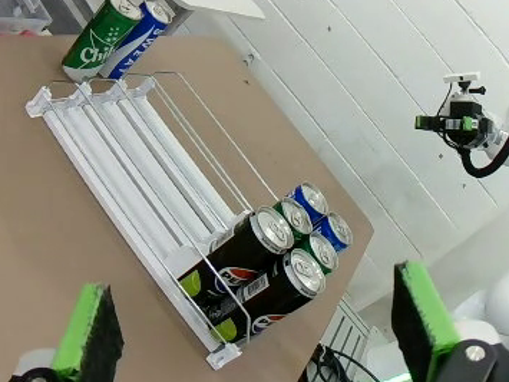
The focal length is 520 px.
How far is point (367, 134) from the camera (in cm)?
214.1
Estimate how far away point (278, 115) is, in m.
1.193
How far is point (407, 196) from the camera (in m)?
2.102
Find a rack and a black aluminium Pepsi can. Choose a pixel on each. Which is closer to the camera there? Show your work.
Rack: pixel (164, 200), depth ≈ 66.3 cm
Black aluminium Pepsi can: pixel (244, 253), depth ≈ 52.2 cm
Comparison: 52.2 < 66.3
Closer: black aluminium Pepsi can
